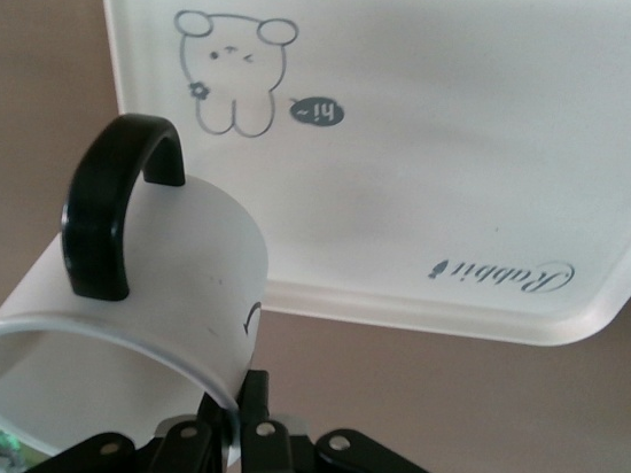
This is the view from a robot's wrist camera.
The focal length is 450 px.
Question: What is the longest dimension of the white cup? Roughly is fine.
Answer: around 116 mm

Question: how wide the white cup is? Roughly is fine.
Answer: around 75 mm

